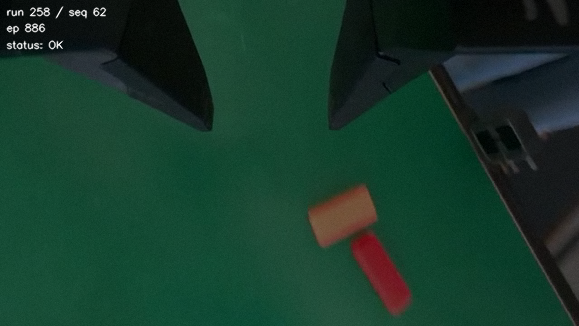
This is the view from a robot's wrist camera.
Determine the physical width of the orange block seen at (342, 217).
45mm
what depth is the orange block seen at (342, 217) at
293mm
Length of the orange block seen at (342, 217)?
71mm
